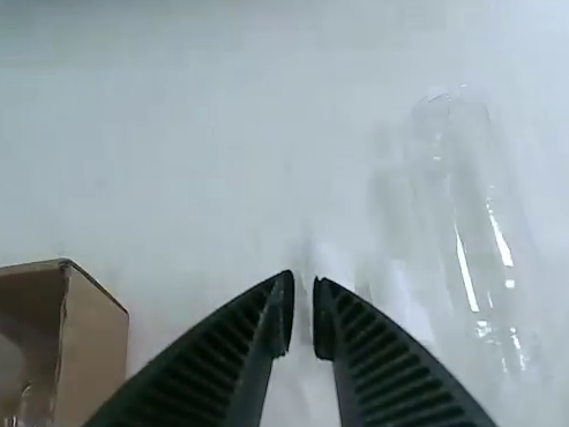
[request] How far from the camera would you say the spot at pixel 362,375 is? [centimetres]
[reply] About 10.0 centimetres.
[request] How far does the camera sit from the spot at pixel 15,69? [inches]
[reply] About 13.5 inches.
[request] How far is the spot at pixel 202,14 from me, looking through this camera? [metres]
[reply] About 0.337 metres.
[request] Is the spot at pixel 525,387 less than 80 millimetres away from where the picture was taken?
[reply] No.
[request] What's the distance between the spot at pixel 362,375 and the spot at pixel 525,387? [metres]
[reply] About 0.118 metres.
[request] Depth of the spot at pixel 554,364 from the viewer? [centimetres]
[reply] About 18.9 centimetres.
